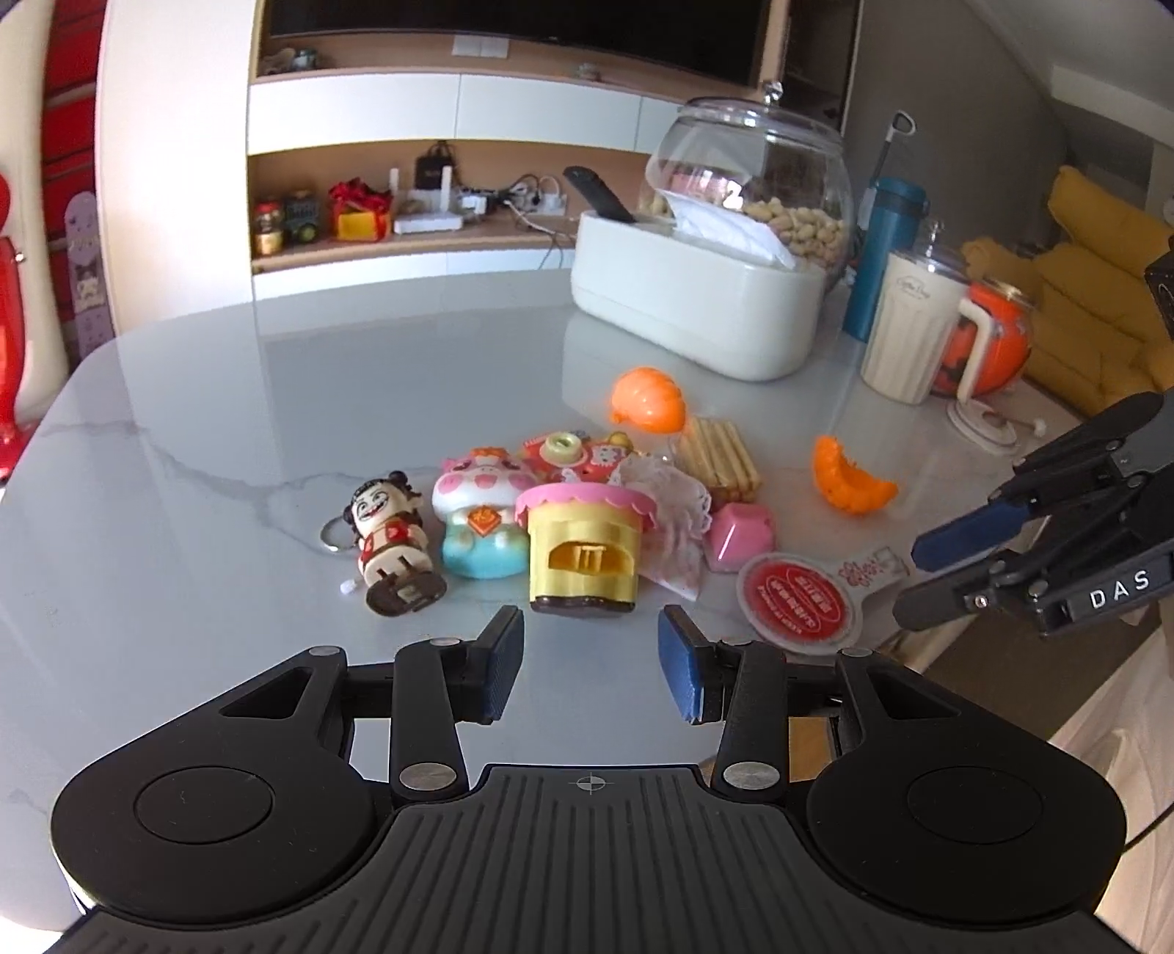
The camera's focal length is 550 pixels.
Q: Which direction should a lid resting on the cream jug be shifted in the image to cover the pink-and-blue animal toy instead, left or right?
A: left
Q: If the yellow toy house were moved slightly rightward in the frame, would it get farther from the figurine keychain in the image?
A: yes
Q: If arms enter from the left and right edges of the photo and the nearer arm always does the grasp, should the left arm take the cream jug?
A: no
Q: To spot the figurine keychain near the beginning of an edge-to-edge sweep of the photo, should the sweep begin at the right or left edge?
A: left
